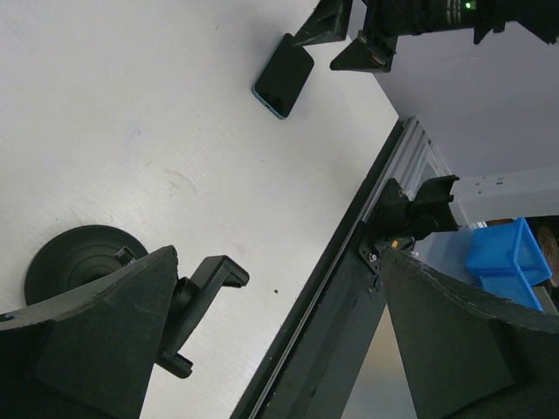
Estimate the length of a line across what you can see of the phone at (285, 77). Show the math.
Physical span: about 7.0 cm
Opposite edges: (266, 65), (302, 87)
Apparent span = sqrt((302 - 266)^2 + (87 - 65)^2) = 42 px
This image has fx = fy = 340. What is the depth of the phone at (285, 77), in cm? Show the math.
Distance from the camera = focal length * physical span / apparent span = 340 * 7.0 / 42 = 56.7 cm
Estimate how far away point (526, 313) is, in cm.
7.7
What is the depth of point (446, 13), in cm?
35.1
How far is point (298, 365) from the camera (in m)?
0.469
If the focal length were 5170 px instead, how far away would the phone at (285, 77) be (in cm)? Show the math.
Distance from the camera = focal length * physical span / apparent span = 5170 * 7.0 / 42 = 861.7 cm
